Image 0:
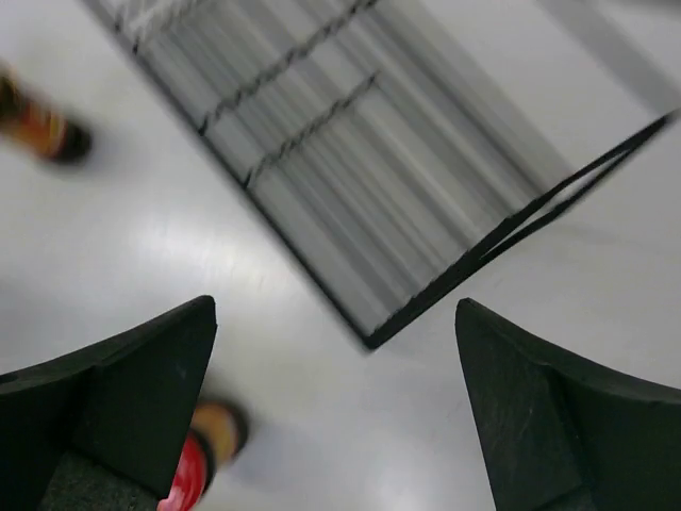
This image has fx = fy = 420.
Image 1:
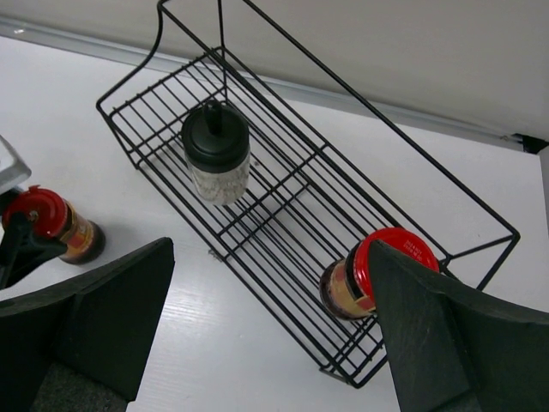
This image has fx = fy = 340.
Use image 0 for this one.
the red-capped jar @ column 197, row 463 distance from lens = 30 cm
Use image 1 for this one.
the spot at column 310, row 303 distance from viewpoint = 51 cm
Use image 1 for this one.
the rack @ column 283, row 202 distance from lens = 56 cm
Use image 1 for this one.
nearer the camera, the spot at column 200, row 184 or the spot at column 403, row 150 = The spot at column 200, row 184
